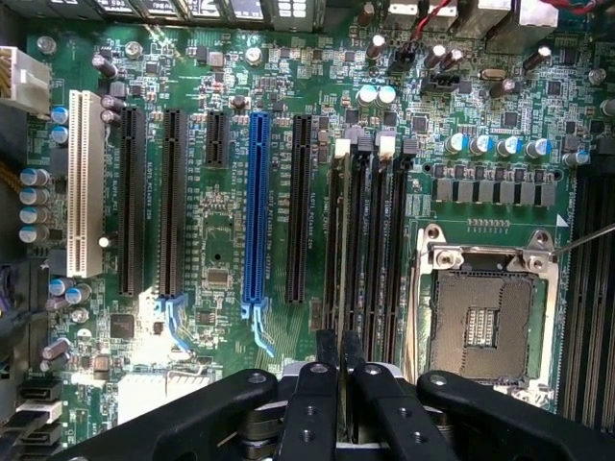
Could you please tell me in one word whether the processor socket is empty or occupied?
Empty
Quick one: depth of the processor socket at (479, 322) (mm)?
About 191 mm.
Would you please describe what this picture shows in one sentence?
A black gripper is positioned over a green computer motherboard with several long expansion slots, memory slots and a processor socket.
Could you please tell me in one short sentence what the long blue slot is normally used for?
It is normally used for plugging an expansion card, such as a graphics card, into the computer.
